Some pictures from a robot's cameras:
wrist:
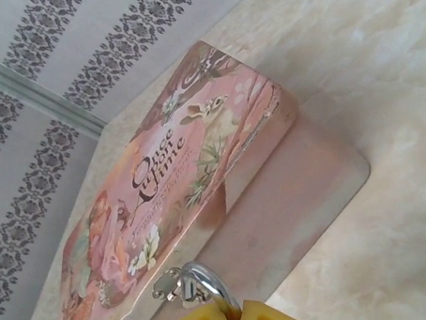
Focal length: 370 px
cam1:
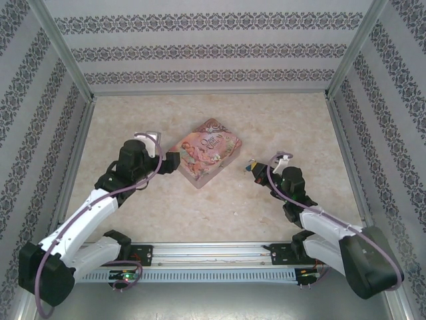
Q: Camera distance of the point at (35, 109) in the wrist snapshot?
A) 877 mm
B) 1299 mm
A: A
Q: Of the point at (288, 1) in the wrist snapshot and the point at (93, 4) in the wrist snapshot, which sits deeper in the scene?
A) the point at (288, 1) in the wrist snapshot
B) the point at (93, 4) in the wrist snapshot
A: B
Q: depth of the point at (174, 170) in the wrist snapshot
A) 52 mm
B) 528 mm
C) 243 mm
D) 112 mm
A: C
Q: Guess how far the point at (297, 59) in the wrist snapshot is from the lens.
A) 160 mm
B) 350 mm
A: B
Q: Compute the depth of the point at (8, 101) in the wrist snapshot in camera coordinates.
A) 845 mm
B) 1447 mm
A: A
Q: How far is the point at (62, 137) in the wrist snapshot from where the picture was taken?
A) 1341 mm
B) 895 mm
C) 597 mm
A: B
